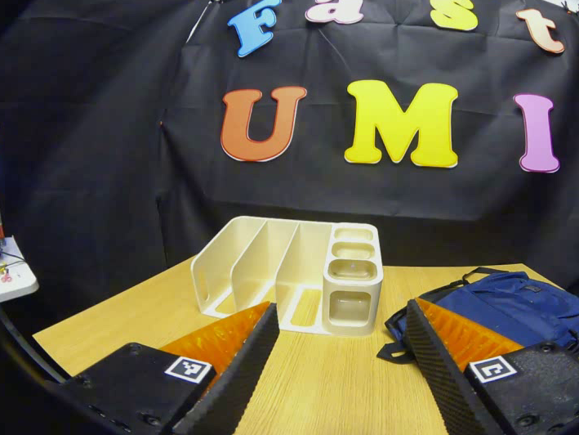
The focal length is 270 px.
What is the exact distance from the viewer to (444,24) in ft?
1.711

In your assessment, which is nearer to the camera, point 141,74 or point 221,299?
point 221,299

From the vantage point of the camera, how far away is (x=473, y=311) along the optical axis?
1.050 ft

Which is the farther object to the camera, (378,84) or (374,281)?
(378,84)

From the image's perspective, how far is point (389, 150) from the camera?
687 millimetres

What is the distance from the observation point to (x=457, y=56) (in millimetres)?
540

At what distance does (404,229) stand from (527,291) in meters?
0.426

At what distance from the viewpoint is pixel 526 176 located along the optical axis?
504 mm

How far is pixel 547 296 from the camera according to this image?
0.265 m

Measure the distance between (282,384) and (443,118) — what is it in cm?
81.3

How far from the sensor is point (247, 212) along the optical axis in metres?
0.849

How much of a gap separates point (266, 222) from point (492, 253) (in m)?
0.677

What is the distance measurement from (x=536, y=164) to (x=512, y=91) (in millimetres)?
278

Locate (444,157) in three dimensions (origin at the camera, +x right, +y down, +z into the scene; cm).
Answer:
(44.0, -19.3, 62.5)

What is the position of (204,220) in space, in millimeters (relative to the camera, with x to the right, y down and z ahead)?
(-317, 17, 927)

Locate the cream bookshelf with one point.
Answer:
(287, 271)

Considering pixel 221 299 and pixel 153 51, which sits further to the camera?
pixel 153 51

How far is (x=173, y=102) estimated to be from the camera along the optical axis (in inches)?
34.46
